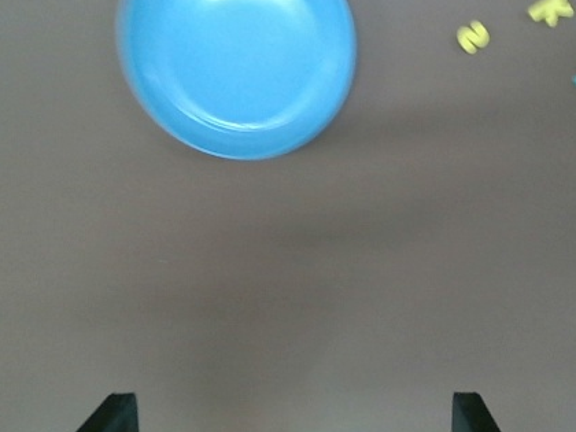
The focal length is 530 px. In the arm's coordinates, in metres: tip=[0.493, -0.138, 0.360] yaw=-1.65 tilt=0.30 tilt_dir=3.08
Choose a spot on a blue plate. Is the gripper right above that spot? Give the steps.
Blue plate: pixel (236, 40)
Spot straight below the gripper: (315, 130)
Offset right in the picture: about -0.068 m
Offset up in the picture: about 0.077 m
Picture right, in the arm's axes = (cos(yaw), sin(yaw)) = (cos(-1.65), sin(-1.65)) = (-0.079, -0.997)
Picture up, in the arm's axes = (-sin(yaw), cos(yaw)) = (0.997, -0.079)
Move = offset right * picture right + offset up * picture up = -0.068 * (-0.079, -0.997) + 0.077 * (0.997, -0.079) = (0.082, 0.062) m
Goal = tip + move = (0.493, -0.138) + (0.082, 0.062) = (0.575, -0.076) m
Length of the move = sqrt(0.082^2 + 0.062^2) = 0.103 m
Lined up (within 0.02 m)? 0.103 >= 0.02, so no
